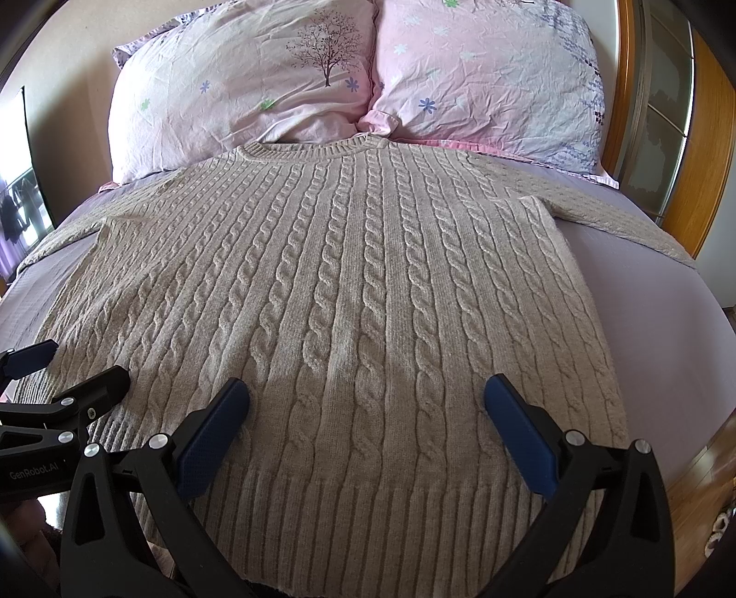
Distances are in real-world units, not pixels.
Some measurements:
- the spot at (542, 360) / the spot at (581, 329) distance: 1.6 inches.
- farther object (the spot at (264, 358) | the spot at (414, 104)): The spot at (414, 104).
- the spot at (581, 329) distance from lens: 5.0 inches.
